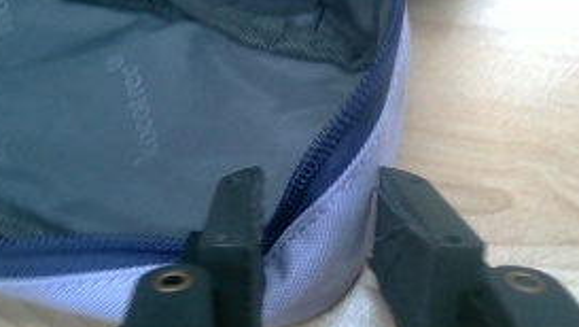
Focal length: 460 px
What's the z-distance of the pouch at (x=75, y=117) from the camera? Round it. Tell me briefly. 15 cm or so.
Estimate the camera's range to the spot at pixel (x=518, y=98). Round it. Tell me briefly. Roughly 14 cm.
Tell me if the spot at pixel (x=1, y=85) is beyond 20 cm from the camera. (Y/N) N
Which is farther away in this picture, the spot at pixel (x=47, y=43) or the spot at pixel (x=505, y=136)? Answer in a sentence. I think the spot at pixel (x=47, y=43).
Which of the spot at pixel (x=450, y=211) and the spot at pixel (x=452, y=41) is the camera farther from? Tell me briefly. Probably the spot at pixel (x=452, y=41).
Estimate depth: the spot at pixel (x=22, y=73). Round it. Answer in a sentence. I'd say 17 cm.
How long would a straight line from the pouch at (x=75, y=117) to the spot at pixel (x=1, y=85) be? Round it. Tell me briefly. roughly 4 cm
